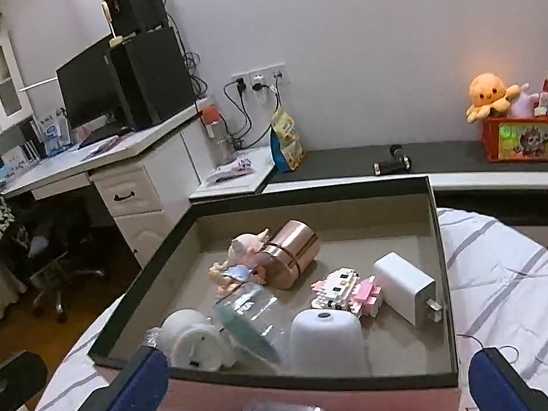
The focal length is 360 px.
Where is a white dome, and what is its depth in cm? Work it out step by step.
Position in the image: (326, 342)
Edges: (289, 341), (365, 344)
Span in pixels = √((365 - 289)² + (344 - 341)²) = 76 px
Physical span ≈ 5.0 cm
Distance = focal length · physical span / span in pixels = 360 · 5.0 / 76 = 23.7 cm
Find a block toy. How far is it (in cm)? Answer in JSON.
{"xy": [344, 290], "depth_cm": 28.9}
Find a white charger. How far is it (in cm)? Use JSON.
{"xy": [405, 281], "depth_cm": 26.4}
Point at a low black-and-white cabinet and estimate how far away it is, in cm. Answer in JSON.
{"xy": [499, 182], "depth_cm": 100.1}
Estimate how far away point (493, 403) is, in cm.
8.6
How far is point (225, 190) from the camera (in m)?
1.278
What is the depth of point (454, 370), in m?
0.178
